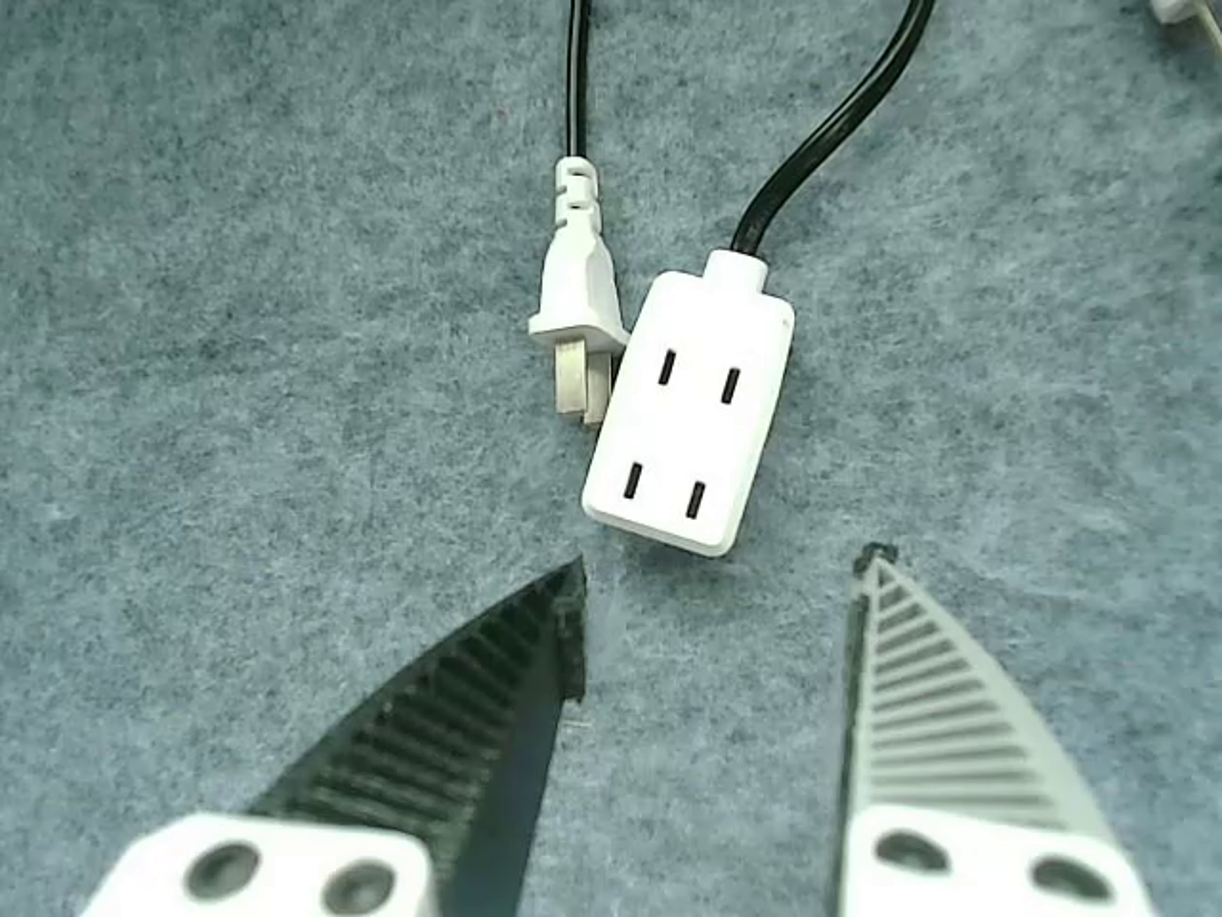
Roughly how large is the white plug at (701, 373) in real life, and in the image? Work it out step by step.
Actual size: about 5.6 cm
Opposite edges: (652, 537), (737, 255)
Size in the image = sqrt((737 - 652)^2 + (537 - 255)^2) = 295 px
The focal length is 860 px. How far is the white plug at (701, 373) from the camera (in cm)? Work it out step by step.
Distance from the camera = focal length * actual size / size in the image = 860 * 5.6 / 295 = 16.3 cm
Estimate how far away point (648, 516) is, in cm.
15.7
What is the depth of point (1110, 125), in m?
0.16
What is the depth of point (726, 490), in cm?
15.5
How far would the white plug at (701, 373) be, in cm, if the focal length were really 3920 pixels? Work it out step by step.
Distance from the camera = focal length * actual size / size in the image = 3920 * 5.6 / 295 = 74.4 cm
